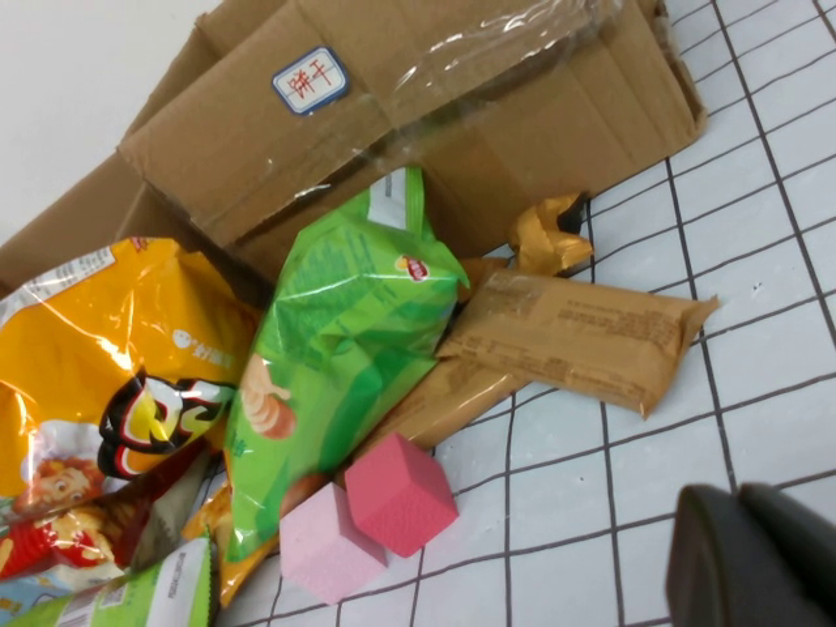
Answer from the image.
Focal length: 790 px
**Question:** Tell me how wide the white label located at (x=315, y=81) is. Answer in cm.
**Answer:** 2.2 centimeters

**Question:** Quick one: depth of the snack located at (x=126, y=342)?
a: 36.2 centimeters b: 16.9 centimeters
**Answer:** a

